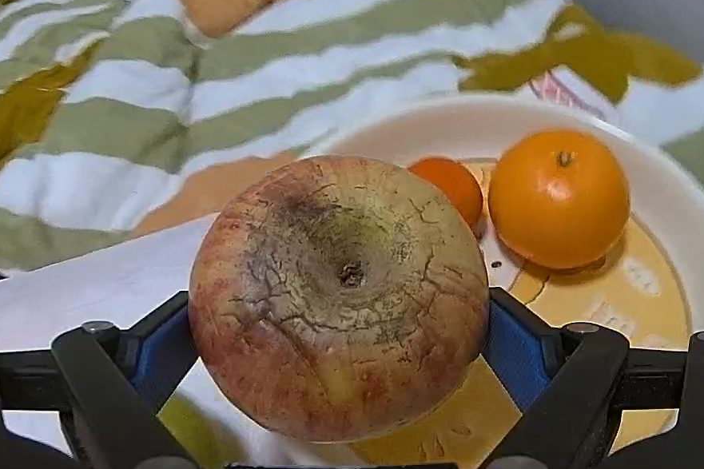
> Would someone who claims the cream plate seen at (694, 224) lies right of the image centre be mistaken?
No
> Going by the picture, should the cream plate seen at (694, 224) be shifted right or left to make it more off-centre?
Right
